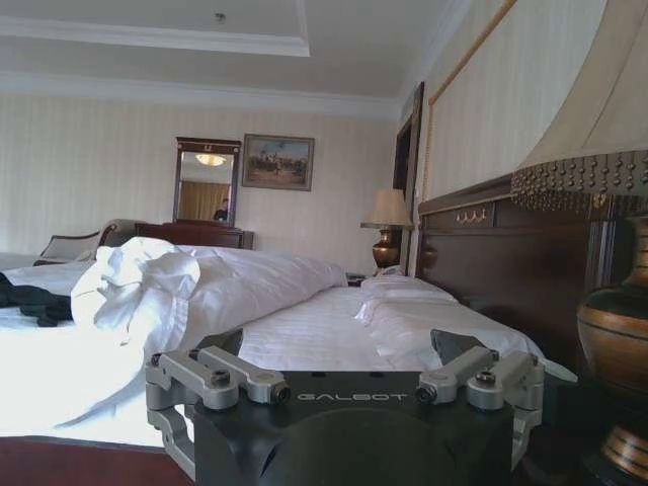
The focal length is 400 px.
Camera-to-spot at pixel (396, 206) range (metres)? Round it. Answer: about 3.2 metres
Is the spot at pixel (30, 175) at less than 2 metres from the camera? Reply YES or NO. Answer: NO
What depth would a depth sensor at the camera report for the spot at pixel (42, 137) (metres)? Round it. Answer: about 4.6 metres
